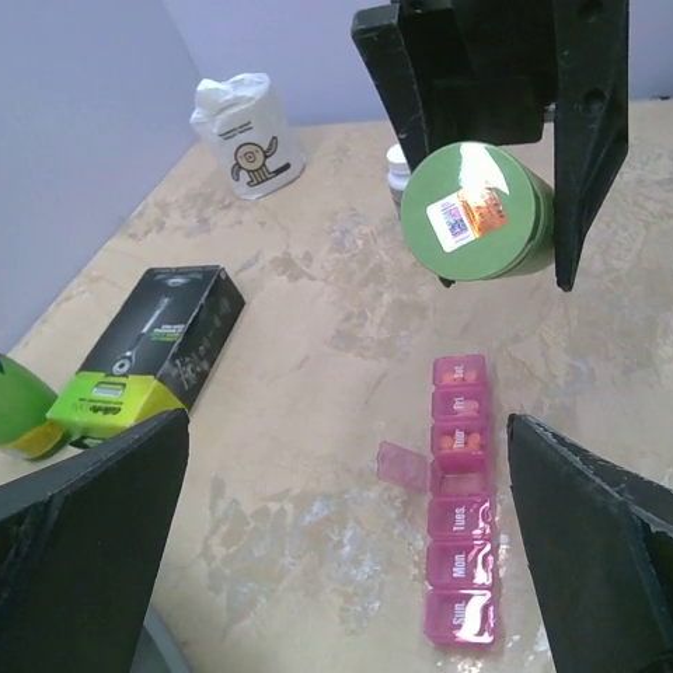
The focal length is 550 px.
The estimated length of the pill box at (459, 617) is 3.9 cm.
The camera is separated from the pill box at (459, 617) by 30.4 cm.
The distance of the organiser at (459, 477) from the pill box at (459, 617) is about 8.9 cm.
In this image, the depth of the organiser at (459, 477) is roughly 36.6 cm.
